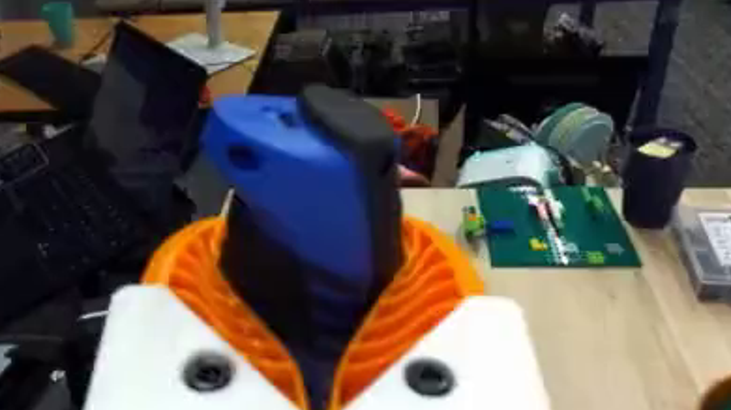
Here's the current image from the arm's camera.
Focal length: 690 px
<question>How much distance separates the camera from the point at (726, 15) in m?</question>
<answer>~4.06 m</answer>
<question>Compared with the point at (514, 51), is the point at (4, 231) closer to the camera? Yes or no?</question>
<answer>yes</answer>
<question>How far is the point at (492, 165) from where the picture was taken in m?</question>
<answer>~1.02 m</answer>
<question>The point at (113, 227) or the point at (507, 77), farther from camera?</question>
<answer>the point at (507, 77)</answer>
